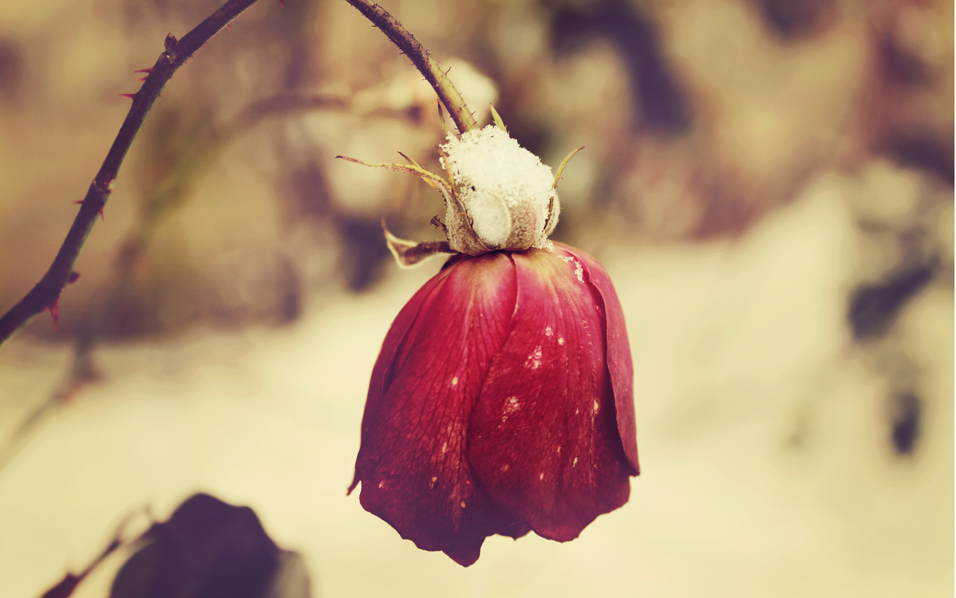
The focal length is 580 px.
Question: Check the length of the withered flower seen at (498, 370). In cm, please. Roughly is fine. Tell me briefly.
Answer: Estimated 6 centimetres.

Question: What's the real length of the dark red petal seen at (436, 408), longest dimension, in cm? Roughly is fine. Tell me briefly.
Answer: 4 centimetres, roughly.

Question: Do you know how wide the withered flower seen at (498, 370) is, in cm? Roughly is fine. Tell me briefly.
Answer: 3 centimetres wide.

Question: Judging from the image, how far is the snow cap seen at (498, 194) from the dark red petal seen at (436, 408), in cm? Roughly is fine. Tell me briefly.
Answer: It comes to 3 centimetres.

Question: Can the hand, opened 4 centimetres, get around the snow cap?
Answer: Yes.

